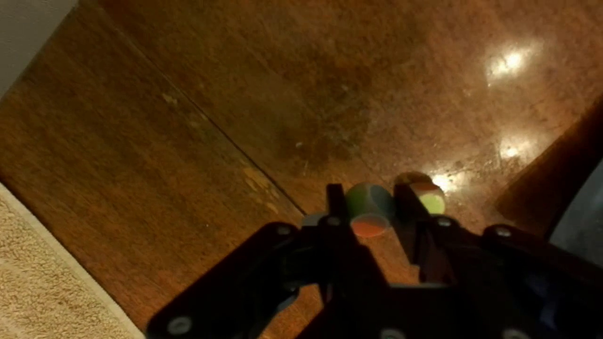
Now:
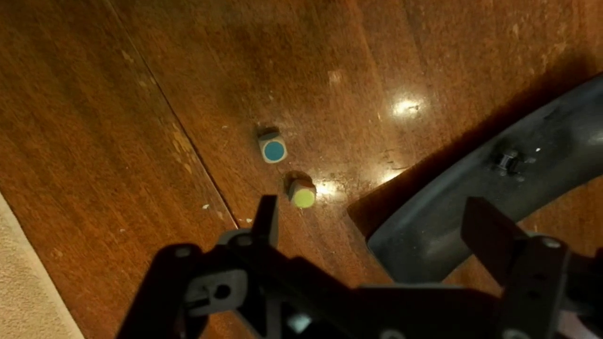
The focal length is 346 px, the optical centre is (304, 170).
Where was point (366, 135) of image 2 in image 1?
[493, 93]
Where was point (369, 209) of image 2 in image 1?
[527, 196]
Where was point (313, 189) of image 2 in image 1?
[437, 191]
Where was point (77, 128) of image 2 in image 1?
[146, 196]
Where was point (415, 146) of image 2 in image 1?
[577, 84]
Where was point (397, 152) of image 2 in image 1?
[551, 101]
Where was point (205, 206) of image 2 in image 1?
hidden
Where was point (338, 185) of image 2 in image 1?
[472, 176]
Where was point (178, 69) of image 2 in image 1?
[226, 93]
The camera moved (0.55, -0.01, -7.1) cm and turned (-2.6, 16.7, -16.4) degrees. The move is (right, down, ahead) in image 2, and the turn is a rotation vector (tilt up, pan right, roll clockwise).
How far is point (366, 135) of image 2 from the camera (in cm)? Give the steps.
In image 1: (493, 93)
Lens distortion: small
With the camera's turn undone = (493, 93) rotated by (2.6, -16.7, 16.4) degrees = (393, 123)
Parallax in x = 393 − 366 = 27 px
Pixels from centre = 393 − 304 = 89 px
Depth = (focal length × move right − pixels from centre × move ahead) ÷ parallax = (346 × 0.55 − 89 × (-7.1)) ÷ 27 = (190.3 − (-631.9)) ÷ 27 = 822.2 ÷ 27 = 30.5 cm
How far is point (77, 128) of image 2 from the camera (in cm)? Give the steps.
In image 1: (146, 196)
Lens distortion: small
With the camera's turn undone = (146, 196) rotated by (2.6, -16.7, 16.4) degrees = (3, 112)
Parallax in x = 3 − 77 = -74 px
Pixels from centre = 3 − 304 = -301 px
Depth = (focal length × move right − pixels from centre × move ahead) ÷ parallax = (346 × 0.55 − (-301) × (-7.1)) ÷ (-74) = (190.3 − 2137.1) ÷ (-74) = -1946.8 ÷ (-74) = 26.3 cm
